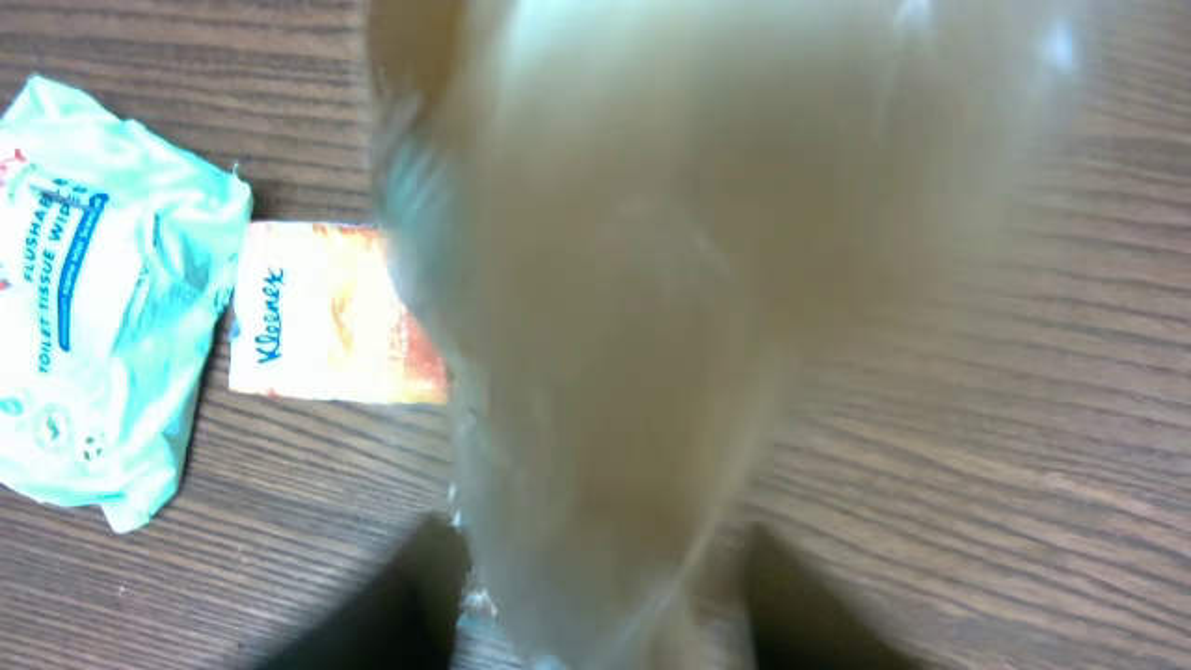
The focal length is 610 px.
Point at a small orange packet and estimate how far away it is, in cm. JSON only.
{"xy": [328, 335], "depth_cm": 17.5}
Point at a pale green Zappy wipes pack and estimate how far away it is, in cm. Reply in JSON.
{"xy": [125, 213], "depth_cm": 16.9}
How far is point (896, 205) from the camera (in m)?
0.20
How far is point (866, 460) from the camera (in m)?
0.20
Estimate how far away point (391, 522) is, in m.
0.20
